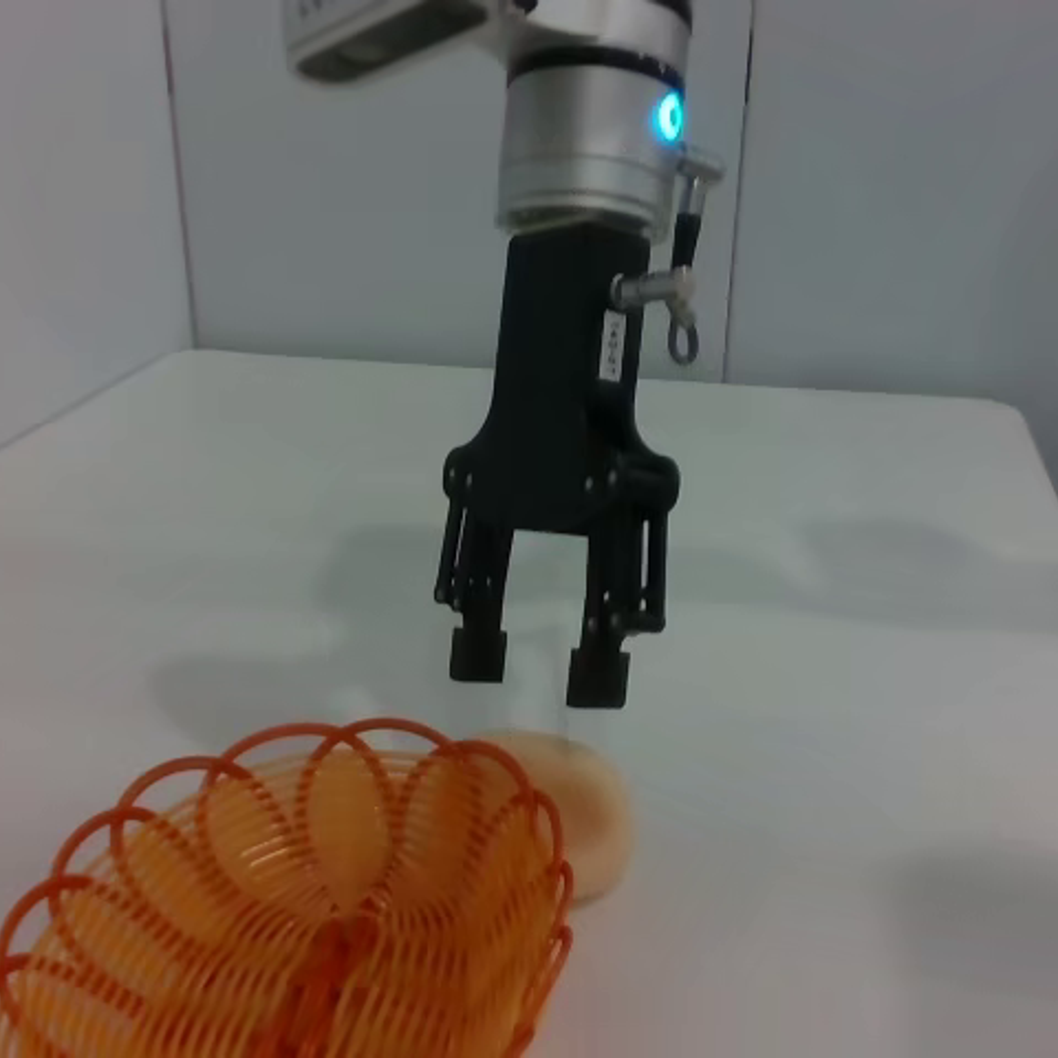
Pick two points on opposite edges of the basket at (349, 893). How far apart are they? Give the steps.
Actual size ≈ 14.3 cm
Opposite edges: (34, 889), (569, 889)
Size in the image = 569 - 34 = 535 px
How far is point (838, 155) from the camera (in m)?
0.837
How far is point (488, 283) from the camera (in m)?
0.909
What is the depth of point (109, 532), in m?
0.669
